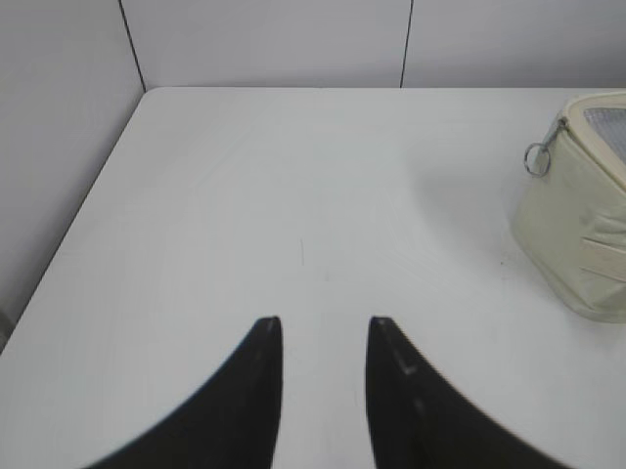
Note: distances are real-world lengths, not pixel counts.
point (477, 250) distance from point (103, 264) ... 37 centimeters
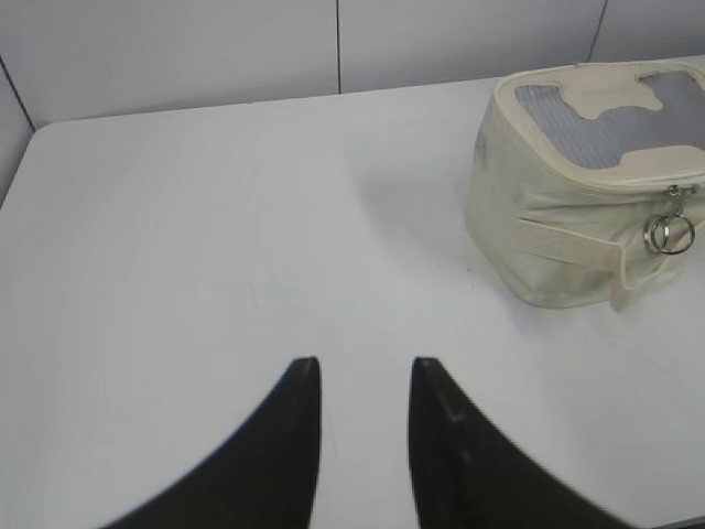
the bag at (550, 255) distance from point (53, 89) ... 60 centimeters
